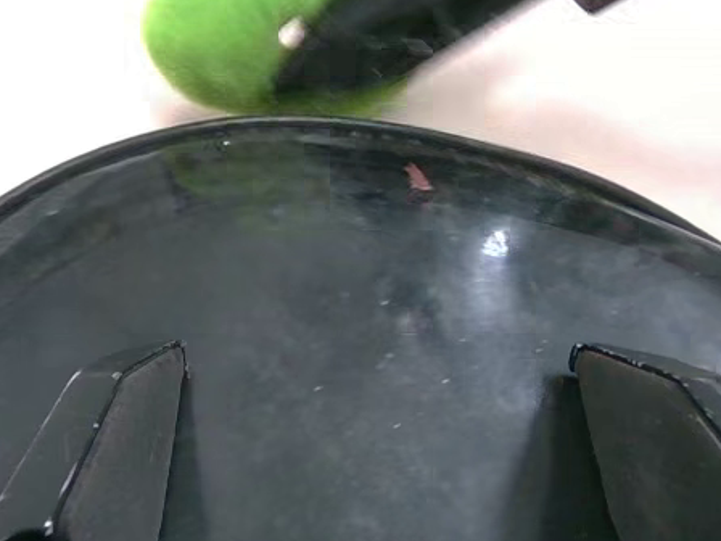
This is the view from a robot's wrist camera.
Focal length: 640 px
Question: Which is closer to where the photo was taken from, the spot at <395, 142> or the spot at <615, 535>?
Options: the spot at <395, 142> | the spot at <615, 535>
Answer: the spot at <615, 535>

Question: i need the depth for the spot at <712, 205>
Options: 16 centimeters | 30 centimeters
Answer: 16 centimeters

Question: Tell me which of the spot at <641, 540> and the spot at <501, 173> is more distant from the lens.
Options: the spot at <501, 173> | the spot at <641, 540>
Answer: the spot at <501, 173>

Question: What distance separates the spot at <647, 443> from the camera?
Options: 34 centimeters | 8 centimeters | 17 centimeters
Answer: 8 centimeters

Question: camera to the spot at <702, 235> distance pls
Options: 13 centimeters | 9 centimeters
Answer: 13 centimeters

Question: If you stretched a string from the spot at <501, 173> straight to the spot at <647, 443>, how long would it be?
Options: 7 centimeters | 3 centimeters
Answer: 7 centimeters

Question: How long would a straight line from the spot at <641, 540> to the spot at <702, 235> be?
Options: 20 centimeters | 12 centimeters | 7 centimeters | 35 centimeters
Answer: 7 centimeters

